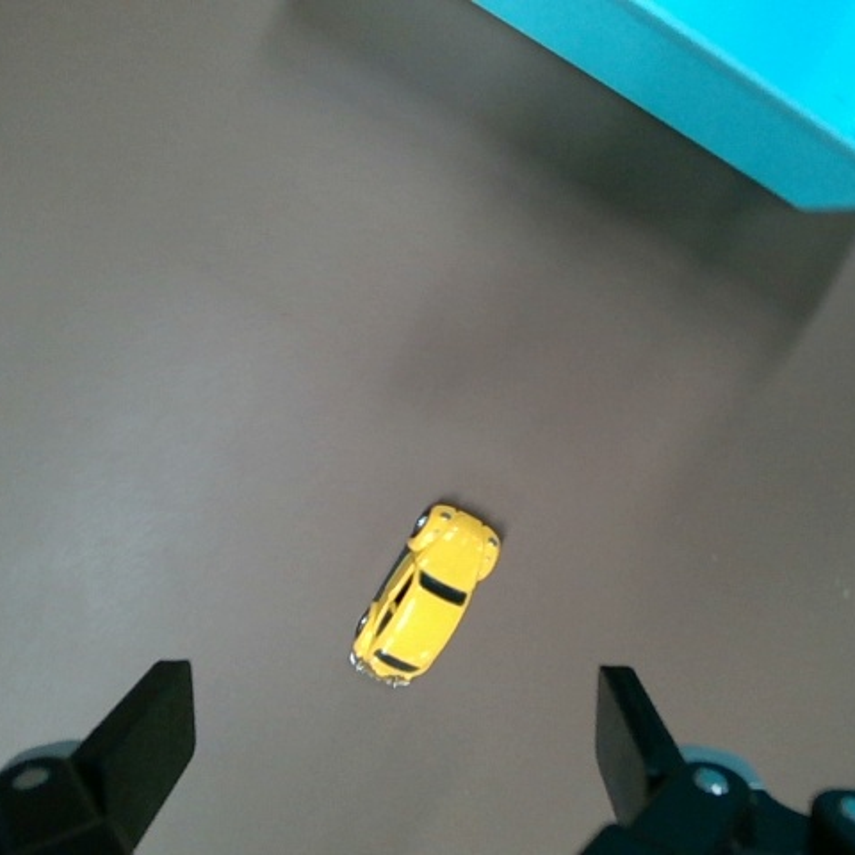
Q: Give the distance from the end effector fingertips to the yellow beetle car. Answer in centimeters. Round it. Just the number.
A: 21
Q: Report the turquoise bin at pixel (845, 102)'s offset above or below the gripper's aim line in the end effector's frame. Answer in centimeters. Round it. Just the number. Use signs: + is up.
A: +22
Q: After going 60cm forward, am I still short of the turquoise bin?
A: no
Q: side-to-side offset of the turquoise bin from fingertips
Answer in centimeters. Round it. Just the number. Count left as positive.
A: -23
